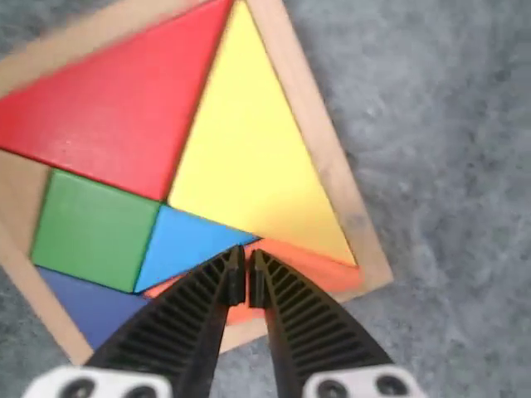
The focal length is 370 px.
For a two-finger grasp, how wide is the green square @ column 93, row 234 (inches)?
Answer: 1.4 in
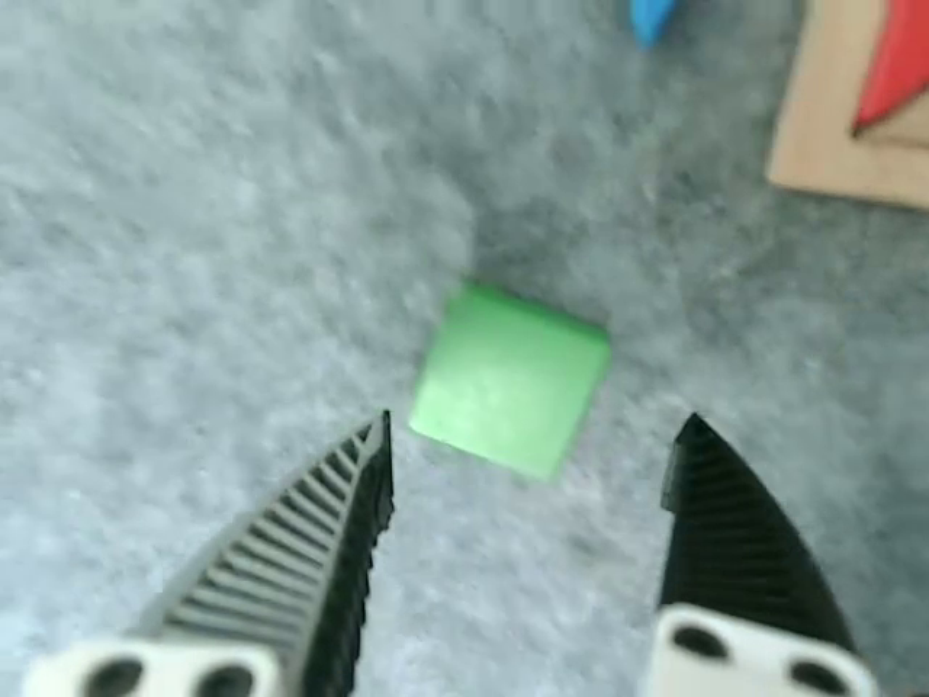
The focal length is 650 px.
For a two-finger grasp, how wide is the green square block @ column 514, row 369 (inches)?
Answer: 1.3 in
